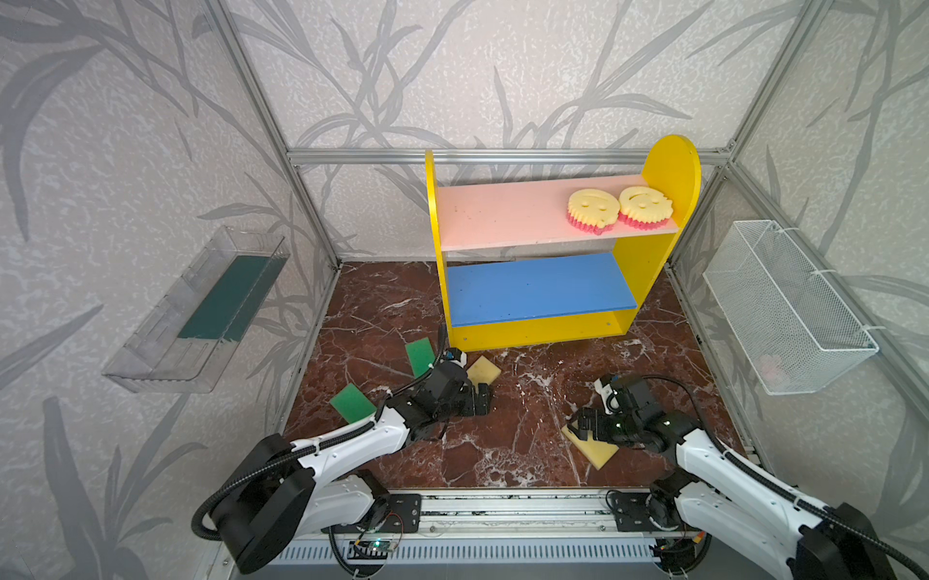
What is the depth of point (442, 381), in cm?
65.2
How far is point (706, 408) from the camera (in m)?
0.906
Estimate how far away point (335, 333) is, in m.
1.049
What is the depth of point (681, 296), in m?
1.179
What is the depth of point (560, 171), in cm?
103.2
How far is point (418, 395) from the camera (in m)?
0.670
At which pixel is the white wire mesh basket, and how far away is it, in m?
(795, 329), 0.643 m
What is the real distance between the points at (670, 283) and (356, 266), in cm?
106.4
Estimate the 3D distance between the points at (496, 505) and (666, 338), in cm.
65.5
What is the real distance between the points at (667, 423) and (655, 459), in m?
0.282
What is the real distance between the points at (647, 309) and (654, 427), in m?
0.566
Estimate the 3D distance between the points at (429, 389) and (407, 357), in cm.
34.6
